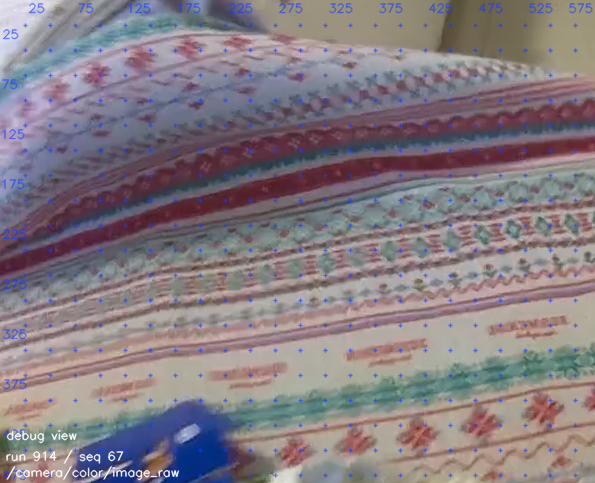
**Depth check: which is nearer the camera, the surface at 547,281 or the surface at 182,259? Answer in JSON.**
{"answer": "surface at 547,281"}

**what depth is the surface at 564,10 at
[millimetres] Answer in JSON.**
{"answer_mm": 1318}

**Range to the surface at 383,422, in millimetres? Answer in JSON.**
{"answer_mm": 270}

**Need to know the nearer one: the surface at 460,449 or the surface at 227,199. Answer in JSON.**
{"answer": "surface at 460,449"}

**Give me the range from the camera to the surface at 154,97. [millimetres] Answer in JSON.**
{"answer_mm": 356}

